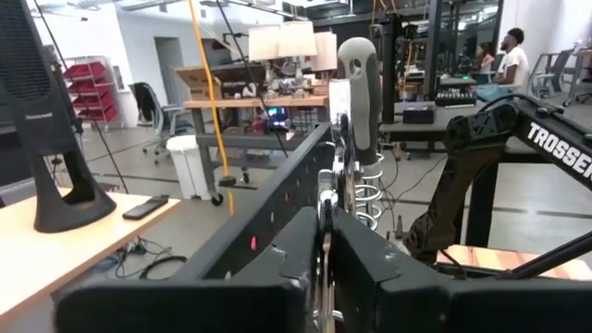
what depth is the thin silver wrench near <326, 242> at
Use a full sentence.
The thin silver wrench near <326, 242> has a depth from the camera of 0.092m.
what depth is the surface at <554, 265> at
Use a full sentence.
The surface at <554, 265> has a depth from the camera of 0.581m.
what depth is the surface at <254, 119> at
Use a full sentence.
The surface at <254, 119> has a depth from the camera of 2.773m.
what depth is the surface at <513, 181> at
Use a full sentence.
The surface at <513, 181> has a depth from the camera of 3.069m.
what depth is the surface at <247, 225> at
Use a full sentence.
The surface at <247, 225> has a depth from the camera of 0.139m.
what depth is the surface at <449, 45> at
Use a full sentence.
The surface at <449, 45> has a depth from the camera of 4.757m.
